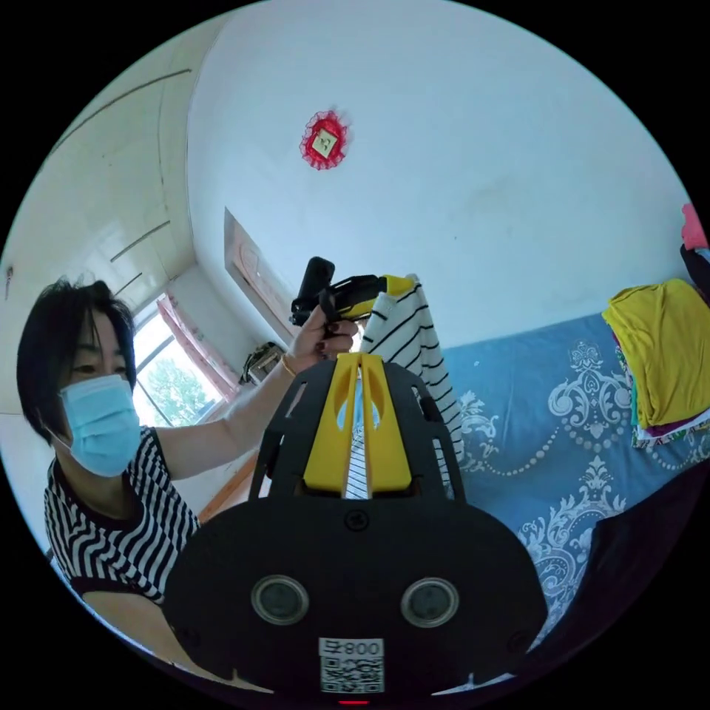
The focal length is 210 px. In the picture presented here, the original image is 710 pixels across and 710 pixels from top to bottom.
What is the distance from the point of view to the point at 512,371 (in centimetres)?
57.2

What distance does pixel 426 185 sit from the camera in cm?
54.7

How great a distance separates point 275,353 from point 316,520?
9.283 ft

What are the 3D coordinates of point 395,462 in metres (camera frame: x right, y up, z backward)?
(0.014, -0.034, -0.065)

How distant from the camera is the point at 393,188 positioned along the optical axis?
623 mm

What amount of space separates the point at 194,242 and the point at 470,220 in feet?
12.628

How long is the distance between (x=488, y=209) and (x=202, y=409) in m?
4.130

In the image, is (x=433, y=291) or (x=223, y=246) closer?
(x=433, y=291)

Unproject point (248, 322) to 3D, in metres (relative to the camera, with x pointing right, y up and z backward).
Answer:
(-1.706, 0.622, -3.036)

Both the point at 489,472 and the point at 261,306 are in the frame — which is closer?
the point at 489,472

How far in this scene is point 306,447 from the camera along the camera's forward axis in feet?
0.225

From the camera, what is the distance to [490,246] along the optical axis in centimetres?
56.3

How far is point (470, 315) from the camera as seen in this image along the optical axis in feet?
2.615

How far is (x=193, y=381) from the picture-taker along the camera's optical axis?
2.912m

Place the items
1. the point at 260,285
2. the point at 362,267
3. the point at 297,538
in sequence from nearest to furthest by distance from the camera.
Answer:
the point at 297,538 < the point at 362,267 < the point at 260,285

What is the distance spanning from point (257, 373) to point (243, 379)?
393mm

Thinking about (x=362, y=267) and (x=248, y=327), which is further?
(x=248, y=327)

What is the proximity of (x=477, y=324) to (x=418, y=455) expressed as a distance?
914 millimetres

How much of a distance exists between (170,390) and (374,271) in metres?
3.802

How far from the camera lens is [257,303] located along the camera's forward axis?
2404 mm

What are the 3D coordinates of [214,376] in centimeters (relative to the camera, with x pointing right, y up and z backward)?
(-224.7, -22.9, -286.8)

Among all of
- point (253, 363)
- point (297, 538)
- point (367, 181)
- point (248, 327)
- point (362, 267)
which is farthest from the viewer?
point (248, 327)

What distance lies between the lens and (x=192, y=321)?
2.841 metres
